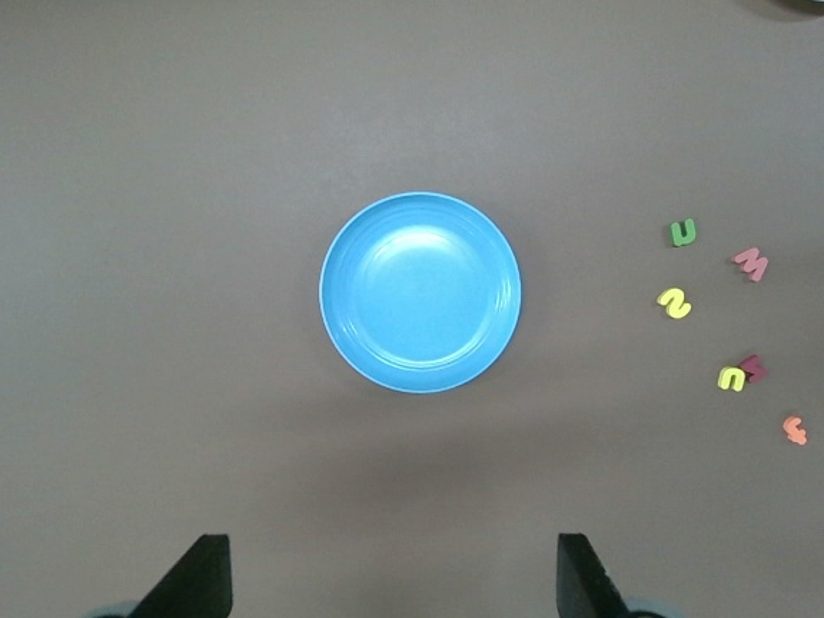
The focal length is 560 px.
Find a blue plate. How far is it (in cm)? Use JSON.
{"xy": [421, 283], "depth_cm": 56.0}
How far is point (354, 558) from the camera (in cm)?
61.2
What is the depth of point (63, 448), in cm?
58.8
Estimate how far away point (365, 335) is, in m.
0.564
